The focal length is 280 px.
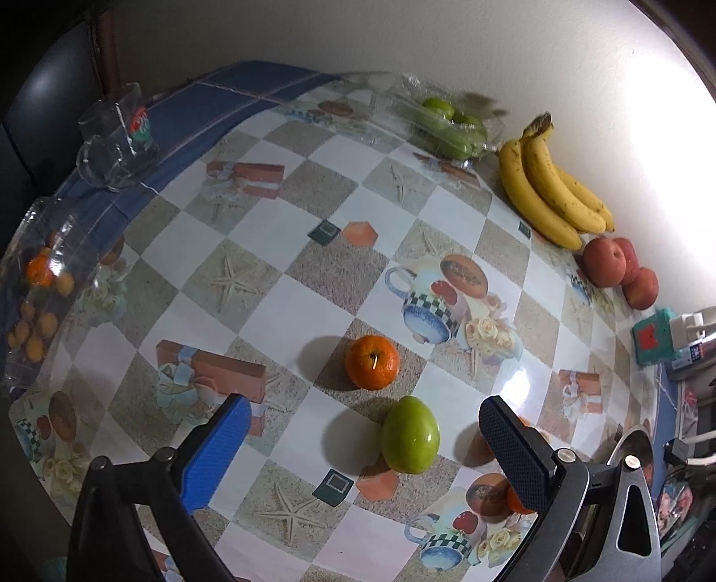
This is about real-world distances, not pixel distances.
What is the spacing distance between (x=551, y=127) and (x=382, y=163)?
0.25m

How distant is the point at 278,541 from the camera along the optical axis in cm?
14.0

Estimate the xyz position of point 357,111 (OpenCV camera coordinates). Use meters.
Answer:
(-0.007, -0.292, 0.316)

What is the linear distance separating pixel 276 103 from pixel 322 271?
0.972ft

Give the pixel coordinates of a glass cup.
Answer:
(117, 143)

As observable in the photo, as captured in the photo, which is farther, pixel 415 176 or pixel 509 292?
pixel 415 176

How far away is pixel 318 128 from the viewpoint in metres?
0.28

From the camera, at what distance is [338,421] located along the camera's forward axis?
0.18 meters

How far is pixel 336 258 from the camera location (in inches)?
8.87

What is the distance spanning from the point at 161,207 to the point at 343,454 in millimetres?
284

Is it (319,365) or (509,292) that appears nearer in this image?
(319,365)

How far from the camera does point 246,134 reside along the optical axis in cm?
25.6

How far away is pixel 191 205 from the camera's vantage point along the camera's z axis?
0.22 meters

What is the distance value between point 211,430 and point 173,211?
0.781 feet

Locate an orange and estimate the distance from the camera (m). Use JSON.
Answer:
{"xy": [372, 363], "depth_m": 0.171}

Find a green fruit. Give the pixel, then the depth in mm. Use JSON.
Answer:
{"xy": [410, 434], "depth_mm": 155}

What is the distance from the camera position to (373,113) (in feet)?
1.05

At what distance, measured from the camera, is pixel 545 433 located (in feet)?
0.68

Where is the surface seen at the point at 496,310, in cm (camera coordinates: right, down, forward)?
(12.7, -0.4, 24.0)
